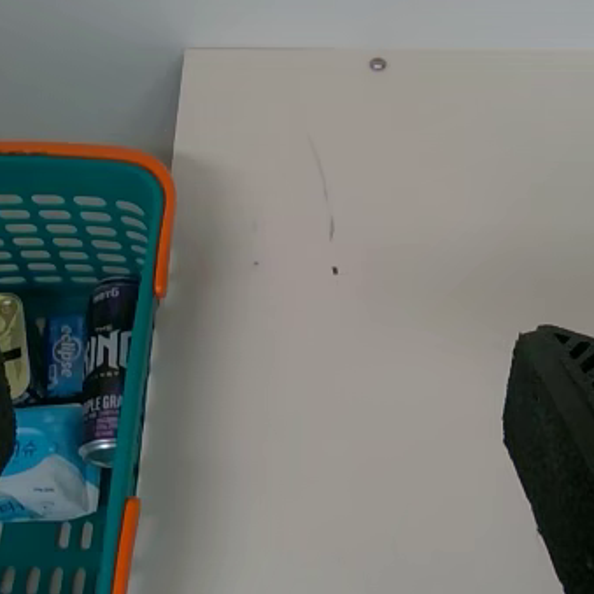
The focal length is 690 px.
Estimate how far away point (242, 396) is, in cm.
45.9
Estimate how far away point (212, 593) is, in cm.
40.3
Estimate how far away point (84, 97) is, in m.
0.651
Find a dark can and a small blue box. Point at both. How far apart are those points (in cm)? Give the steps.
Dark can: at (109, 321), depth ≈ 57.2 cm
Small blue box: at (63, 326), depth ≈ 61.3 cm
Offset across the image ≈ 5.3 cm
Depth offset = 61.3 - 57.2 = 4.1 cm
Distance = √(offset across the image² + depth offset²) = √(5.3² + 4.1²) = 6.7 cm
